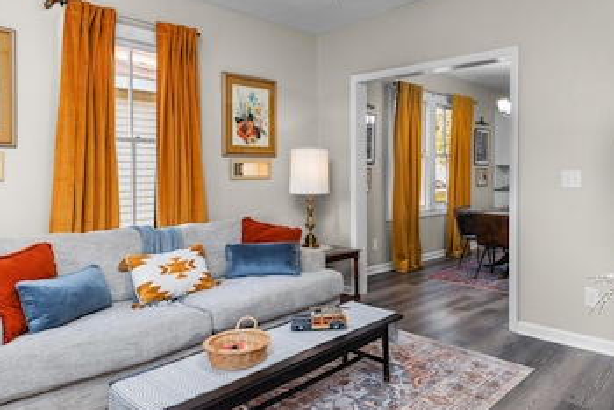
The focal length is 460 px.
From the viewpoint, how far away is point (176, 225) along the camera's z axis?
3649 mm

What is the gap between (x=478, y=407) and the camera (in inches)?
95.5

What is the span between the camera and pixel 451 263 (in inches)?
238

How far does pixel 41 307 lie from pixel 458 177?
5408 mm

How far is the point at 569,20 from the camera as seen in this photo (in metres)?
2.99

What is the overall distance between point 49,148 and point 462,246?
5052mm

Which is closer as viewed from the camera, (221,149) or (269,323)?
(269,323)

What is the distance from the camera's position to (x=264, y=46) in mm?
4300

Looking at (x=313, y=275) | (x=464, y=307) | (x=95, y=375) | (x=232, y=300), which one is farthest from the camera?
(x=464, y=307)

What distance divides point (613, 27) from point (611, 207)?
1.18 metres

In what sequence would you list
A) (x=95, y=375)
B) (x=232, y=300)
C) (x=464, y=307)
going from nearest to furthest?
(x=95, y=375) < (x=232, y=300) < (x=464, y=307)

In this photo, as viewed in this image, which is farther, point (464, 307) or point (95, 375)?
point (464, 307)

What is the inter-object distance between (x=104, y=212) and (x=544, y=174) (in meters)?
3.15

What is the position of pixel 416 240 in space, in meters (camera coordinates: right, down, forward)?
(1.40, 0.43, 5.76)

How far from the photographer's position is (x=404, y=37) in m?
4.00

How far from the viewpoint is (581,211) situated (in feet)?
10.0

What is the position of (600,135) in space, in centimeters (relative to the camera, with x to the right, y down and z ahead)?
(196, -47, 292)

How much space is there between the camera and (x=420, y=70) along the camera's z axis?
3913 mm

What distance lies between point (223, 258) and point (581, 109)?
2758mm

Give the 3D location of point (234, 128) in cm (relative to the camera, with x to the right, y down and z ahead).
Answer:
(-64, -70, 410)

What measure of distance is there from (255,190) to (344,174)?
95cm

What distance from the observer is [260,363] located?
6.81ft

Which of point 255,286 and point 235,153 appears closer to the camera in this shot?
point 255,286
